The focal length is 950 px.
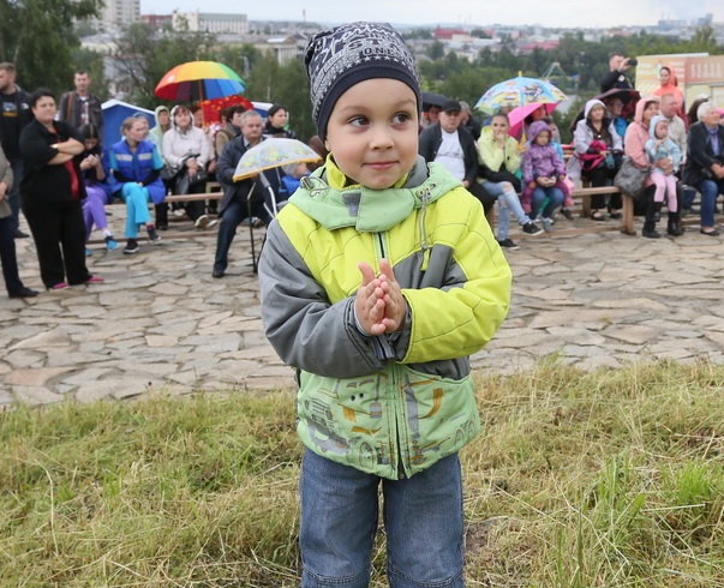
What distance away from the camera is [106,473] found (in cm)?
393

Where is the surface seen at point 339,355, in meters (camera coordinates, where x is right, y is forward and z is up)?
(-0.05, 2.02, -0.13)

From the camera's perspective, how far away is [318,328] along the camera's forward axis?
2028 mm

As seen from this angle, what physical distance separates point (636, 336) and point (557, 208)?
5.19 m

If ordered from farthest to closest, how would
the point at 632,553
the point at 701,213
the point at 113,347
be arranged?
the point at 701,213 → the point at 113,347 → the point at 632,553

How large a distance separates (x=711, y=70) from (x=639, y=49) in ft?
202

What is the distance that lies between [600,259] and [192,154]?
5612mm

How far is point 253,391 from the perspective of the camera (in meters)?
5.27

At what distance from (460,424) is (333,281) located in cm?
43

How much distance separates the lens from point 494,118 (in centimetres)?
1036

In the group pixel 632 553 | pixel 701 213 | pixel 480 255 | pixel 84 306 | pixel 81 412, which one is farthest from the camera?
pixel 701 213

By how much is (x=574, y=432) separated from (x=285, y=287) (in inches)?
93.6

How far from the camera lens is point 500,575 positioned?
2.98 m

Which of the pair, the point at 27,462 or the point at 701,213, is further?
the point at 701,213

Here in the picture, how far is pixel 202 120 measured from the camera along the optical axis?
13825mm

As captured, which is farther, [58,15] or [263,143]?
[58,15]

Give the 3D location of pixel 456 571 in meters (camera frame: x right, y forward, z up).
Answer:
(0.22, 2.19, -0.64)

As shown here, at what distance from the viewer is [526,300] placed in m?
7.60

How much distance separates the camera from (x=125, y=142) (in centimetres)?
1109

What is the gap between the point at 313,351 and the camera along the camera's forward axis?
204 cm

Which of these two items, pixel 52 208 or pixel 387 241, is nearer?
pixel 387 241

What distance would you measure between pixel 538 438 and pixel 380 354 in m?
2.27

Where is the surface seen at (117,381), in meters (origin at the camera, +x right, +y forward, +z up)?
(-1.49, 5.71, -0.53)
